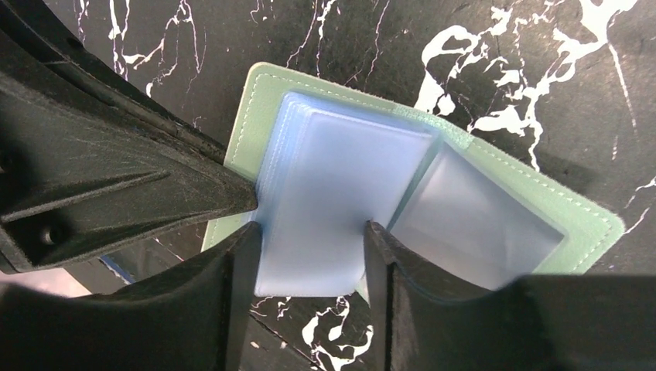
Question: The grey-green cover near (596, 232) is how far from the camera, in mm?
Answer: 124 mm

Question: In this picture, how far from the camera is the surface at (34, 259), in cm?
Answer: 11.2 cm

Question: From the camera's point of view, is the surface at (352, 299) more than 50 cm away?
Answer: No

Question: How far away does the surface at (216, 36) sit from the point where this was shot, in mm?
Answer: 186 mm

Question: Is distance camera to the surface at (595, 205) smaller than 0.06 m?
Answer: No

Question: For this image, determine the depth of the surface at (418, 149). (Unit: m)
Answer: 0.140 m

